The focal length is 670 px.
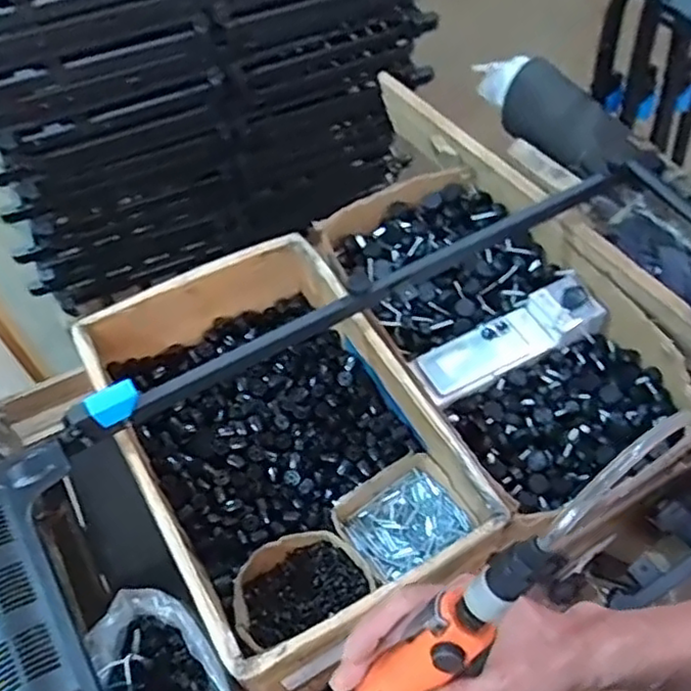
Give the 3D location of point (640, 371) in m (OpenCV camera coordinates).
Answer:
(0.421, 0.038, 0.946)

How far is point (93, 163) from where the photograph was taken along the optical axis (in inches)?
64.64

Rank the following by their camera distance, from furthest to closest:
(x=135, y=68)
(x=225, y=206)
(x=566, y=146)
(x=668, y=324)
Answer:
1. (x=225, y=206)
2. (x=135, y=68)
3. (x=566, y=146)
4. (x=668, y=324)

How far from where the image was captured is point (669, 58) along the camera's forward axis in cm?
124.1

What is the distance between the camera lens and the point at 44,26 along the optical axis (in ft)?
4.423

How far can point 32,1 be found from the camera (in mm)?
1318

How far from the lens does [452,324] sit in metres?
1.045

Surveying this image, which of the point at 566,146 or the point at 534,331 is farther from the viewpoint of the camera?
the point at 566,146

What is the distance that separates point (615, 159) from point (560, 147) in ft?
0.511

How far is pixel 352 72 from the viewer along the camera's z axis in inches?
85.33

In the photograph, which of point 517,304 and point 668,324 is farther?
point 517,304

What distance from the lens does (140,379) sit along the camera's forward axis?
3.282 ft

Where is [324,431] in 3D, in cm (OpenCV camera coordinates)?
(-2.8, 12.2, 93.3)

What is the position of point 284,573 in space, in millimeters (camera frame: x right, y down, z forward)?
(-77, 293, 843)

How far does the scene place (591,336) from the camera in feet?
3.312

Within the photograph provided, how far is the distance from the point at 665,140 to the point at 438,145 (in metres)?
0.501

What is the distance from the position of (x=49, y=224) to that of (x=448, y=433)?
1.277m

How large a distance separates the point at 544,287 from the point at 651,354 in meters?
0.181

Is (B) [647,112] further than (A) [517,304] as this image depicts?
Yes

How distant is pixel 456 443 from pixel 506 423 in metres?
0.167

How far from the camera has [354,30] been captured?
216.2cm

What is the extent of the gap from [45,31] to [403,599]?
4.428ft

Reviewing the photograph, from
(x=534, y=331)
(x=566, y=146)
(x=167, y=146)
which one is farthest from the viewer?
(x=167, y=146)
